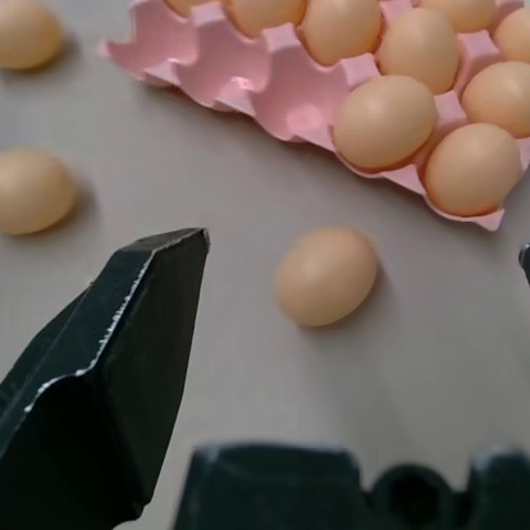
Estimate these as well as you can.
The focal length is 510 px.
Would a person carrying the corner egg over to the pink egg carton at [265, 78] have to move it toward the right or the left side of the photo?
left

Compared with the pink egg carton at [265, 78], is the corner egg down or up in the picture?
down

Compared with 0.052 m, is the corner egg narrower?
Yes

